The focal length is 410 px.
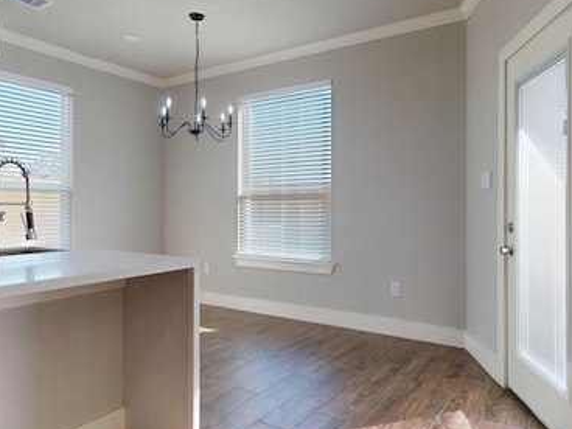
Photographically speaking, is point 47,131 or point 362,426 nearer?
point 362,426

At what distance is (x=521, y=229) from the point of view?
2287 millimetres

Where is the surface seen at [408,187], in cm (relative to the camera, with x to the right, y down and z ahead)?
(108, -24, 349)

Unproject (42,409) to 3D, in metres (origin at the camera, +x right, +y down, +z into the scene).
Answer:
(-1.00, 0.81, 1.81)

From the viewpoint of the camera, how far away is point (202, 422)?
7.33 feet

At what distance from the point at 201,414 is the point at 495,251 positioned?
207cm

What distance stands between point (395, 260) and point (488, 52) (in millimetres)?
1820

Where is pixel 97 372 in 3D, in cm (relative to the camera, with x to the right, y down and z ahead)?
(-87, 73, 200)

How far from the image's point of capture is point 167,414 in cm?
193

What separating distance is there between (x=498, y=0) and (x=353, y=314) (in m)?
2.77

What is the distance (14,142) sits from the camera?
4090 millimetres

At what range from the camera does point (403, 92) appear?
3.50 m

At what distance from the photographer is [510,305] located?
241 centimetres

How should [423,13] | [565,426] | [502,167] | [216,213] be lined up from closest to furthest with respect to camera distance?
[565,426], [502,167], [423,13], [216,213]

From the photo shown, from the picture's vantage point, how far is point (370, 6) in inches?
126

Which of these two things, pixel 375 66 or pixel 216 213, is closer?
pixel 375 66

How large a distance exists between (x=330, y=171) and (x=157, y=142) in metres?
2.48

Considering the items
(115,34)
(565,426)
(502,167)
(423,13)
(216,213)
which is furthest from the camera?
(216,213)

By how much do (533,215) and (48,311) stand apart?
244cm

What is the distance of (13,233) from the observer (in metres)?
4.10

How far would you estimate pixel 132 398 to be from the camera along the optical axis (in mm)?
2060

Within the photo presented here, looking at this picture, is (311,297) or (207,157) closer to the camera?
(311,297)

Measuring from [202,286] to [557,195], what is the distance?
12.9 ft
